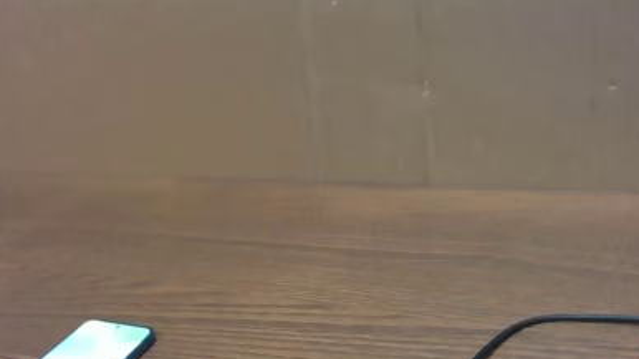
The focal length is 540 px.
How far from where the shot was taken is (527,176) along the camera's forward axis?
1.970 ft

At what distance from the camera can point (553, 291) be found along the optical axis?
420 mm

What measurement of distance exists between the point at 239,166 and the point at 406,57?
0.938 feet

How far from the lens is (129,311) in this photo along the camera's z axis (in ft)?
1.59

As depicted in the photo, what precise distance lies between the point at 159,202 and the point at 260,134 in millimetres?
164

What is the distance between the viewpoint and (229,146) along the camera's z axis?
757 mm

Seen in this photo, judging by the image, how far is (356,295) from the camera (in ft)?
1.50

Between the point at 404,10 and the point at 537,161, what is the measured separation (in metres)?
0.22

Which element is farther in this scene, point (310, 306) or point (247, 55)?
point (247, 55)

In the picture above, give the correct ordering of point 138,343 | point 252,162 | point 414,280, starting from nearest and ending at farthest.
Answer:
point 138,343
point 414,280
point 252,162

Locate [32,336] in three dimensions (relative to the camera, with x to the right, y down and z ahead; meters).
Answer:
(-0.250, 0.138, 0.470)

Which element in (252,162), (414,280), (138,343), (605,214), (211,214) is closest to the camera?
(138,343)

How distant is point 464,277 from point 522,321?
77mm

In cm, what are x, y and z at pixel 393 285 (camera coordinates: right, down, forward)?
(6.5, 9.3, 46.4)

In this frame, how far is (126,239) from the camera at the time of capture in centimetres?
63.7

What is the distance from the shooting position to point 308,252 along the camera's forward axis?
0.54m

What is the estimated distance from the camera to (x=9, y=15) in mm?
839

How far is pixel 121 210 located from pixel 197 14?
0.905ft

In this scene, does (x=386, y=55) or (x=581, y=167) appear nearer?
(x=581, y=167)

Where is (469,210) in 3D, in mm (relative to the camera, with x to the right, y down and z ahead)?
(162, 34, 572)

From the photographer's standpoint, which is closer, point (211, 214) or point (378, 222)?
point (378, 222)

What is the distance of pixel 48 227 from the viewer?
70.6 cm

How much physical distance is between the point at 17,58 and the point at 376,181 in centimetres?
61.1
